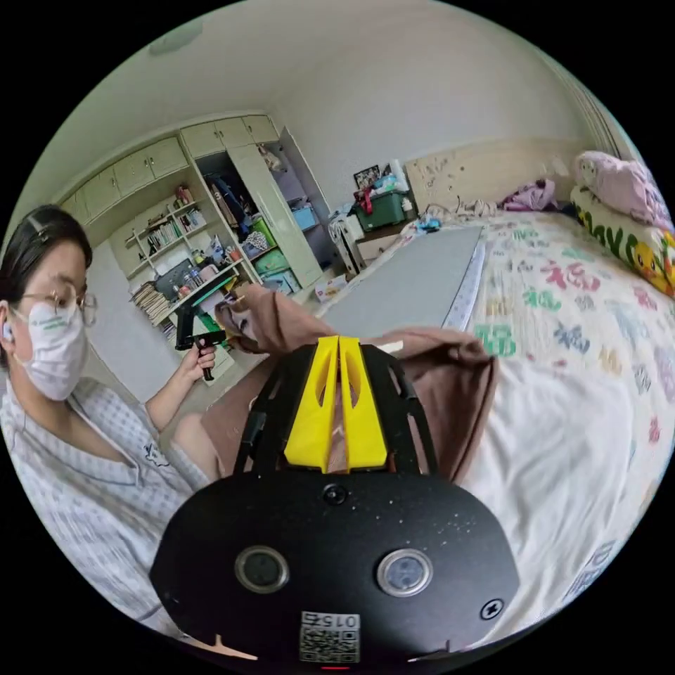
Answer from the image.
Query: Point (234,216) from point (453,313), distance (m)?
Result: In the real scene, point (234,216) and point (453,313) are separated by 2.7 m, point to point.
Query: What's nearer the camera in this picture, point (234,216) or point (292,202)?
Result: Between point (234,216) and point (292,202), the one closer to the camera is point (234,216).
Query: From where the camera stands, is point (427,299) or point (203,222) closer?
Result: Of the two, point (427,299) and point (203,222), the one nearest the camera is point (427,299).
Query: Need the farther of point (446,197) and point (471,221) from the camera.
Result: Of point (446,197) and point (471,221), the one with the larger depth is point (446,197).
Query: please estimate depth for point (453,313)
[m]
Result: From the lens, point (453,313) is about 0.5 m away.
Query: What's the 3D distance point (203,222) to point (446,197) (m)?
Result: Measured in 3D, the distance from point (203,222) to point (446,197) is 3.1 m.
